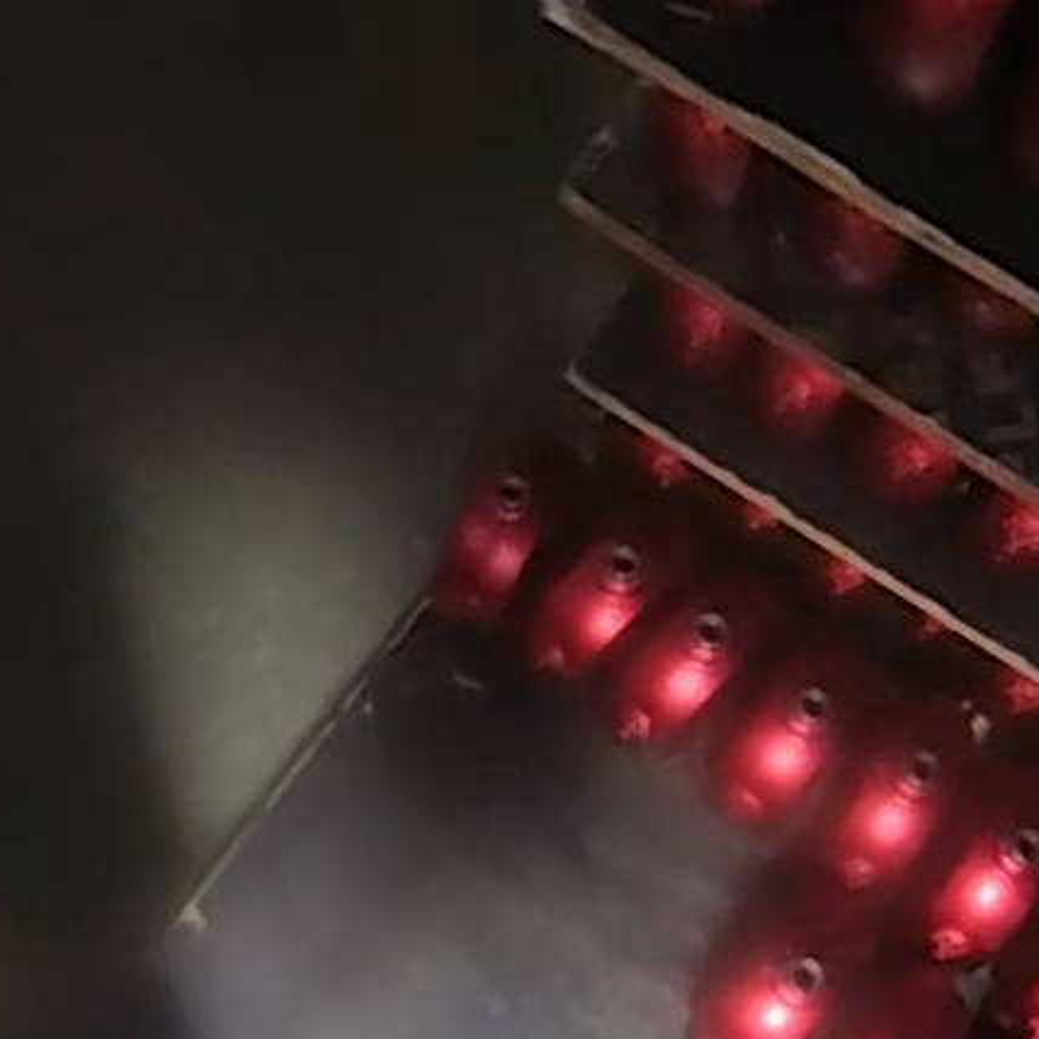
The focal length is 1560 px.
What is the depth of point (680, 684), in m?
0.991
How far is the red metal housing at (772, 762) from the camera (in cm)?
101.0
